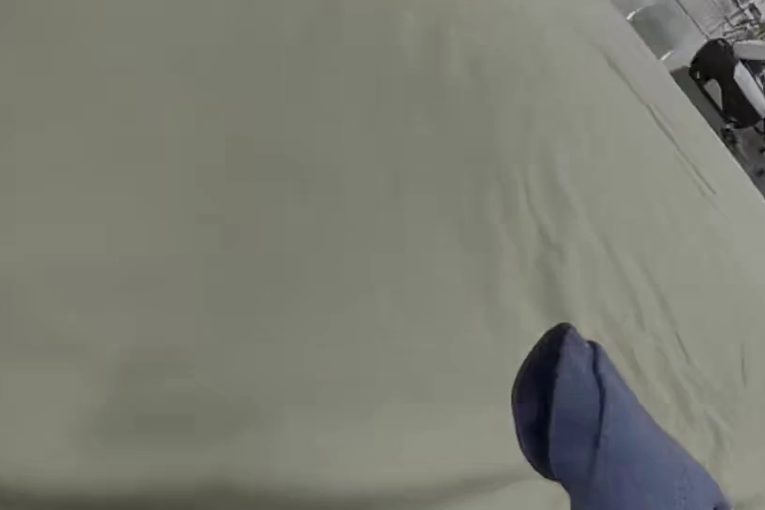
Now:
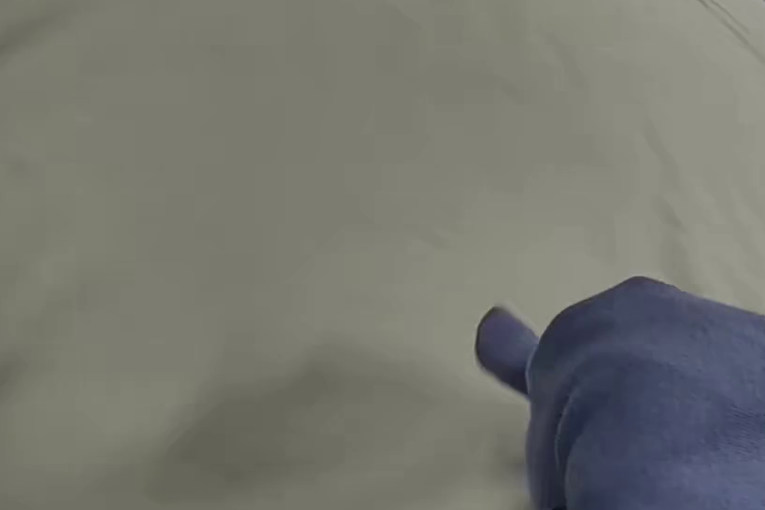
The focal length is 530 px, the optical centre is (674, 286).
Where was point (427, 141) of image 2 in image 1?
[333, 109]
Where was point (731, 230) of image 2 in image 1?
[618, 270]
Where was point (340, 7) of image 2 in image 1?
out of view
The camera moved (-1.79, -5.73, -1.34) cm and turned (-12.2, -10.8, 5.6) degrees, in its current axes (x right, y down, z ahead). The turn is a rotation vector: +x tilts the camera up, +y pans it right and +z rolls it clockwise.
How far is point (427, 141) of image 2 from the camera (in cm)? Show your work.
Match in image 1: (333, 109)
Lens distortion: too large to triangulate
Depth by eye ≈ 27.6 cm
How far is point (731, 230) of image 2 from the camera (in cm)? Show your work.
Match in image 1: (618, 270)
Lens distortion: small
Corrected for the turn = (618, 270) rotated by (12.2, 10.8, -5.6) degrees = (711, 155)
Shift in y = 155 - 230 = -75 px
Pixels from centre = 155 - 286 = -131 px
Depth = (focal length × move down - pixels from centre × move ahead) / shift = (530 × (-5.73) - (-131) × (-1.34)) / (-75) = (-3036.9 - 175.54) / (-75) = -3212.44 / (-75) = 42.8 cm
